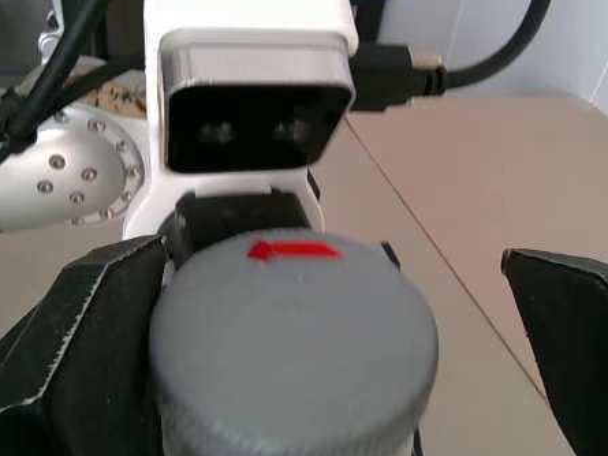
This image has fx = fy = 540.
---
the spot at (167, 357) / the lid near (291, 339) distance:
0.02 metres
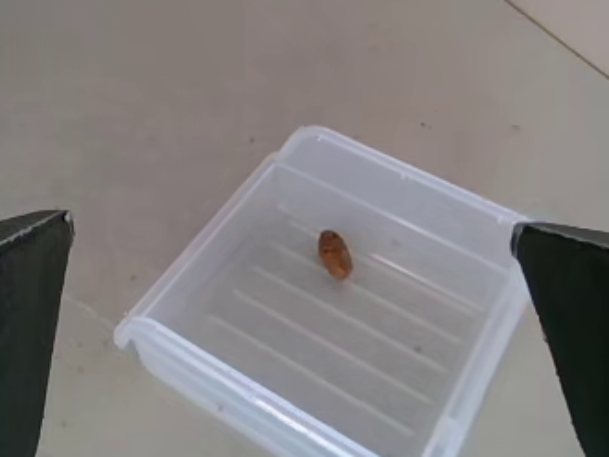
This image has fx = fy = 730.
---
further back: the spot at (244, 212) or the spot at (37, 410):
the spot at (244, 212)
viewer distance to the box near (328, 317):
0.27 metres
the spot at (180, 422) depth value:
0.24 metres
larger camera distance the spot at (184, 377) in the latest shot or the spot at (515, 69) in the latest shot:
the spot at (515, 69) in the latest shot
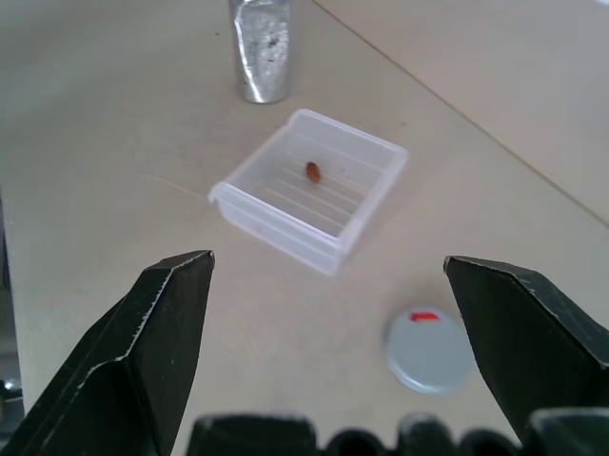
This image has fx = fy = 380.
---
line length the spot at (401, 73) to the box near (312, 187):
0.20 metres
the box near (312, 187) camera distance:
0.30 metres
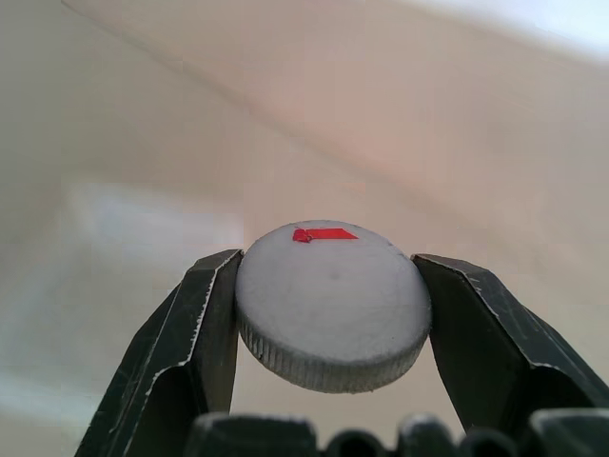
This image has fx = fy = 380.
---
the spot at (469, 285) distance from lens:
0.07 metres
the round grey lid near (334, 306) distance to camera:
0.08 metres
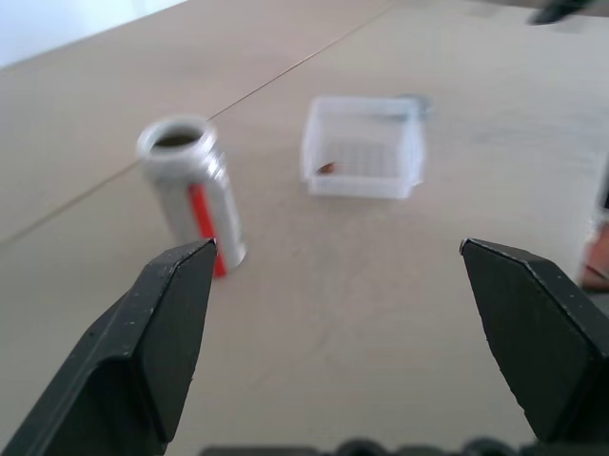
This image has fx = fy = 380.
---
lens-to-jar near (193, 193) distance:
0.22 metres
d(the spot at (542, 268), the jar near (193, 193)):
0.19 metres
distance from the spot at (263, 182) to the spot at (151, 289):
0.27 metres
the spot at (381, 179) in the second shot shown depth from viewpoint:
0.27 metres
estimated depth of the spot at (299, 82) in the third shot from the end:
0.39 metres
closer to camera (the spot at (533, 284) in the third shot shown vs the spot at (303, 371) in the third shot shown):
the spot at (533, 284) in the third shot shown
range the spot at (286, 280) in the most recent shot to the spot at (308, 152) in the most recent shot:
0.12 metres
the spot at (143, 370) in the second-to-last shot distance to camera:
0.06 metres
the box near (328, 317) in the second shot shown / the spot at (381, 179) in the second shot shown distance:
0.05 metres
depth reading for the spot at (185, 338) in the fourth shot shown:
0.06 metres
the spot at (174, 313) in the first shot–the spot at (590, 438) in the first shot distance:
0.06 metres
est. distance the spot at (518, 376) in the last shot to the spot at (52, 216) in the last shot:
0.36 metres
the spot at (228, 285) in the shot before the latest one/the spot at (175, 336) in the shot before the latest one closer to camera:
the spot at (175, 336) in the shot before the latest one
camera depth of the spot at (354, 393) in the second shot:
0.25 metres
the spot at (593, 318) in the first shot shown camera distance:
0.08 metres
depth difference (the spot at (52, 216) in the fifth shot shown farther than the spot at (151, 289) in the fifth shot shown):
0.25 metres
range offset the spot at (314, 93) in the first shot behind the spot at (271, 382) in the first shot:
0.04 metres
